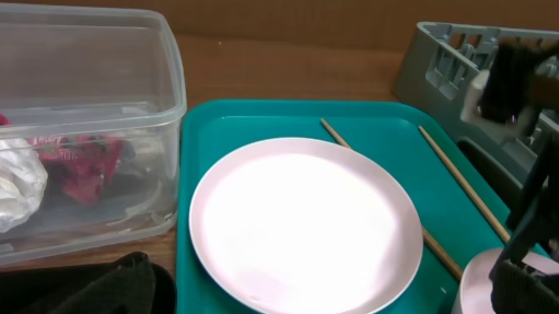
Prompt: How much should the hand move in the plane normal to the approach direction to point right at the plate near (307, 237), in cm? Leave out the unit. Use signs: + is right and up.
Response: -1.3, -12.0

